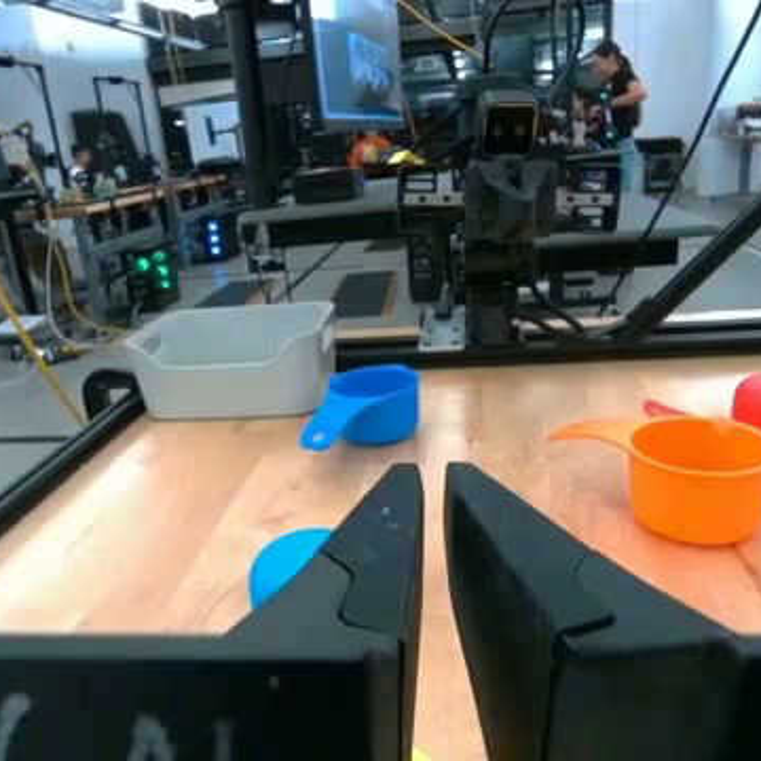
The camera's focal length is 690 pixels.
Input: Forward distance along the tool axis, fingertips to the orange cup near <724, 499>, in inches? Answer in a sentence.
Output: Along the gripper's pointing direction, the orange cup near <724, 499> lies ahead of the fingertips by 9.6 in.
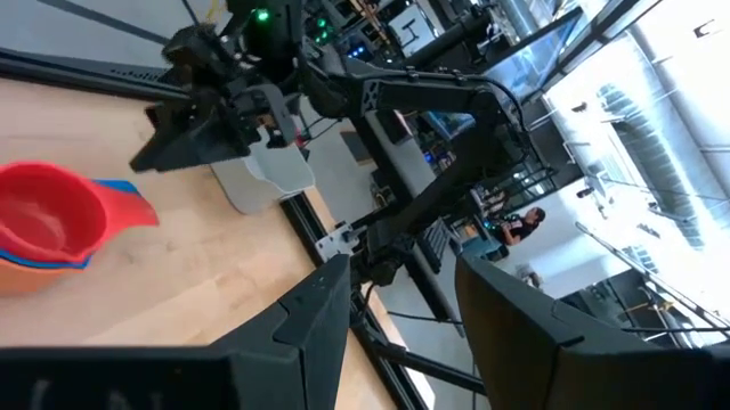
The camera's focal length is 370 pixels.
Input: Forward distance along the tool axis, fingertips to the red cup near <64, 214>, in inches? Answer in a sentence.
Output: Along the gripper's pointing direction, the red cup near <64, 214> lies ahead of the fingertips by 6.5 in.
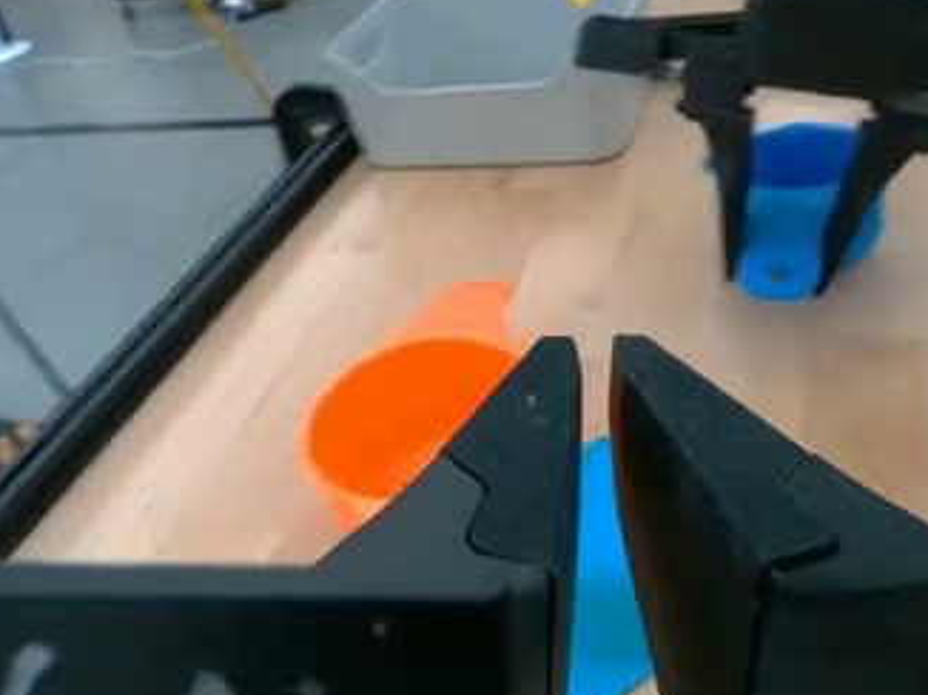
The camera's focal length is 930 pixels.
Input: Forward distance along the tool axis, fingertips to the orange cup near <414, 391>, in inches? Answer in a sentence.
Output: Along the gripper's pointing direction, the orange cup near <414, 391> lies ahead of the fingertips by 8.2 in.
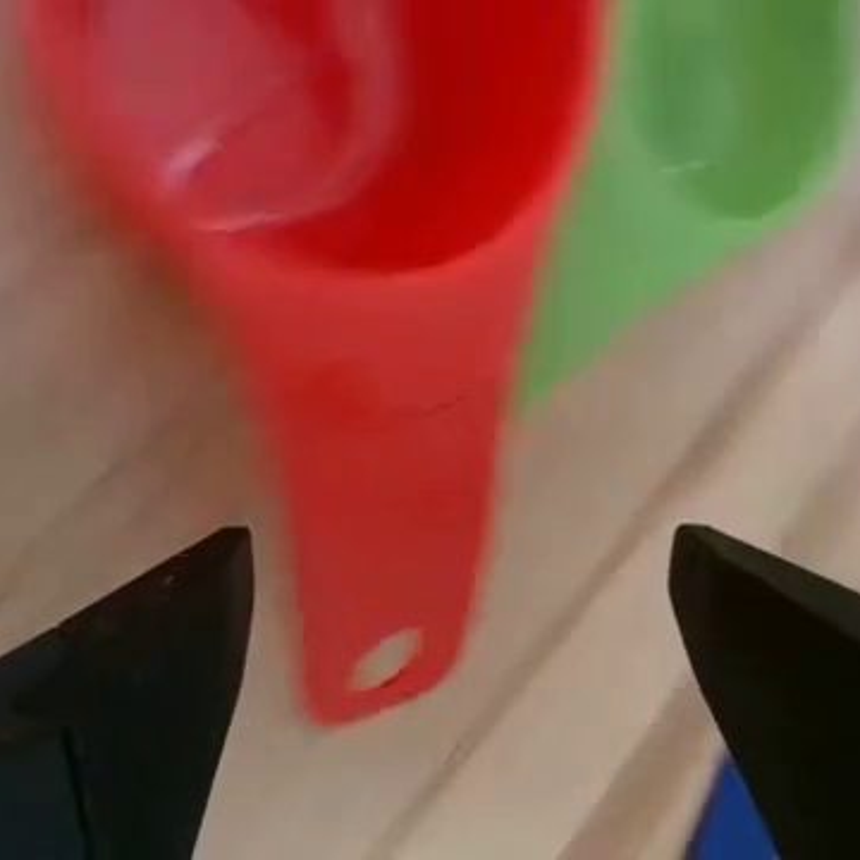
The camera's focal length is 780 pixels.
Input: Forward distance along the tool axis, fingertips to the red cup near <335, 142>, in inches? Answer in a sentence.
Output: Along the gripper's pointing direction, the red cup near <335, 142> lies ahead of the fingertips by 1.1 in.
